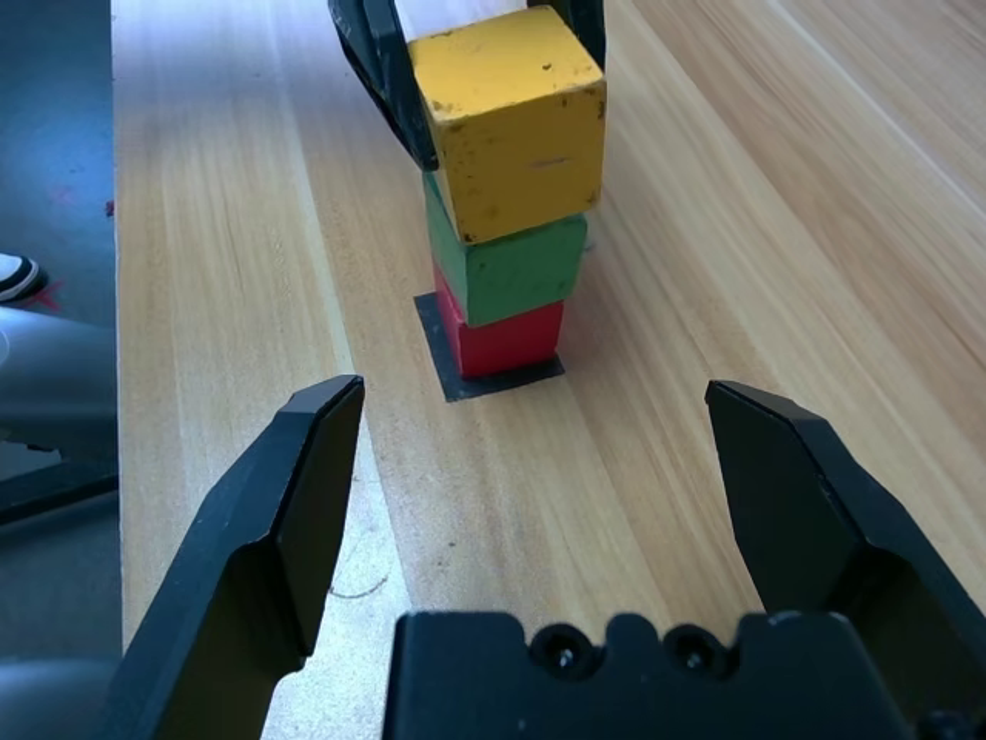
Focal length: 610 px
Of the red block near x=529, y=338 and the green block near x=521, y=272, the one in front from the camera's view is the green block.
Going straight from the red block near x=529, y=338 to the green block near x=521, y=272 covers 1.7 in.
